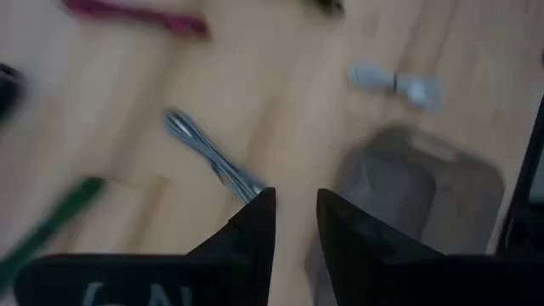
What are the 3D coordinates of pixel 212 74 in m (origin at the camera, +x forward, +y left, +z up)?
(0.330, 0.074, 0.098)

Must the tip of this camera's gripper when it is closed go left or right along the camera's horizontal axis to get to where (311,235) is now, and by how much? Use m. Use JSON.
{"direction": "right", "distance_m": 0.035}

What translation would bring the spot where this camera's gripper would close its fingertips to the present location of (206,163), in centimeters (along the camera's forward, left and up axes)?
(21.3, 8.8, 1.0)

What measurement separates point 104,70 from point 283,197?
256 millimetres

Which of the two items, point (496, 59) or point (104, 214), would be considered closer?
point (104, 214)

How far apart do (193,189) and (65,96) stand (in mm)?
181

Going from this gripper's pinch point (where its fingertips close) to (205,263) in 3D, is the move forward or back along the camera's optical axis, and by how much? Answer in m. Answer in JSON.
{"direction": "back", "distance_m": 0.072}

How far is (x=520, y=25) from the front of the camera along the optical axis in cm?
37.7

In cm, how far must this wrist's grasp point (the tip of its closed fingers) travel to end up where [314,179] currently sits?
22.7

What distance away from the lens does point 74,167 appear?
0.31 metres

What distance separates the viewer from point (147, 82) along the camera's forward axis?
0.32 m

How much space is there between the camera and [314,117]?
0.34 metres

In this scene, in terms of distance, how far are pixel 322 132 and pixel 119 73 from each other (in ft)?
0.82

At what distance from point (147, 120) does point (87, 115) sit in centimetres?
6.8

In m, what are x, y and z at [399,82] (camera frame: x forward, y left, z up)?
(0.341, -0.156, 0.091)

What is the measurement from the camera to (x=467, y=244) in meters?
0.34

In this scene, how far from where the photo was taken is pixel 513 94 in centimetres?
36.5

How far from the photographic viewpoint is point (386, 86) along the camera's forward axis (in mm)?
346

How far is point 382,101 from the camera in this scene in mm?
348

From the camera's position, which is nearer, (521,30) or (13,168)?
(13,168)

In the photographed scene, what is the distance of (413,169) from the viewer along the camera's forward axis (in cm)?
34.5

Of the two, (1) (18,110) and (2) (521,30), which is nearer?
(1) (18,110)

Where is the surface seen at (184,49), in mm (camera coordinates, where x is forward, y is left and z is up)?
(329, 108, 127)

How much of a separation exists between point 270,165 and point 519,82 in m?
0.36

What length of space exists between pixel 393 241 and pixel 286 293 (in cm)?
29.4
